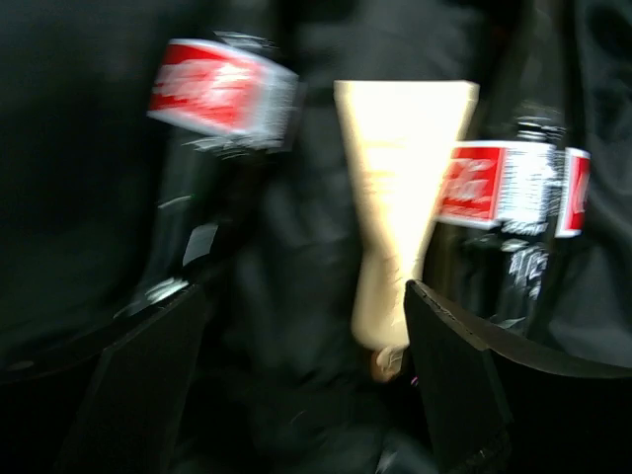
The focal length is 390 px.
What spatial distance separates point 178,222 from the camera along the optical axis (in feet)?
0.604

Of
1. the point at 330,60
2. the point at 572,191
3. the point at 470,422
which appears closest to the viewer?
the point at 470,422

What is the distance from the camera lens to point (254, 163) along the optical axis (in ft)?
0.593

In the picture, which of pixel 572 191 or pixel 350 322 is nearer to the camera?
pixel 572 191

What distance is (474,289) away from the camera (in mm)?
163

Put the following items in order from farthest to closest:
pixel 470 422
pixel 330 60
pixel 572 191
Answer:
pixel 330 60 → pixel 572 191 → pixel 470 422

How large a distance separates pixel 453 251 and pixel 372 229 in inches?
1.46

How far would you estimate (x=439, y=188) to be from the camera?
17.0cm

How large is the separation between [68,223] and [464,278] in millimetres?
175

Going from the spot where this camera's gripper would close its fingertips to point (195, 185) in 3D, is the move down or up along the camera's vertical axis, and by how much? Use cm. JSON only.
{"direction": "up", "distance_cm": 4.4}

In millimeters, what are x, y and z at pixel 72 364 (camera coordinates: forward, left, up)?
(74, 47, -24)

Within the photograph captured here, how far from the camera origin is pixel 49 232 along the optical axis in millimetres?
166

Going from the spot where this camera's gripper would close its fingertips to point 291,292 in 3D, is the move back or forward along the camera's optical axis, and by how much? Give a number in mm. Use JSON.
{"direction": "forward", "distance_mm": 57}

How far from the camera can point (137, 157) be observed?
7.38 inches

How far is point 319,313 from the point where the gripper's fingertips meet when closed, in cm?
6.0

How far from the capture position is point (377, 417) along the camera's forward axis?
0.705 ft

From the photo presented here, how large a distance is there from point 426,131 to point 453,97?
1.8 cm

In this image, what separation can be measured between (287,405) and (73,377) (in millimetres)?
157

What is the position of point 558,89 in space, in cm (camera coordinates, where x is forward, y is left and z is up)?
(15.1, -9.4, 5.9)

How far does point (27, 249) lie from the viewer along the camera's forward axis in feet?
0.523

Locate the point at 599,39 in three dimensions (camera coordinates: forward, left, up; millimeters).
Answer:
(176, -129, 91)

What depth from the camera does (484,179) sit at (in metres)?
0.156

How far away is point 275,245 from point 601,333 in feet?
0.527

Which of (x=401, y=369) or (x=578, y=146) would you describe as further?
(x=401, y=369)

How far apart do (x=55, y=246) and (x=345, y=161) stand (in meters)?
0.136

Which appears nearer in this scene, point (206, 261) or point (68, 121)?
point (68, 121)

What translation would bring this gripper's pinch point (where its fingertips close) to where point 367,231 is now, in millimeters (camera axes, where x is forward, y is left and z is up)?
(37, -29, 23)
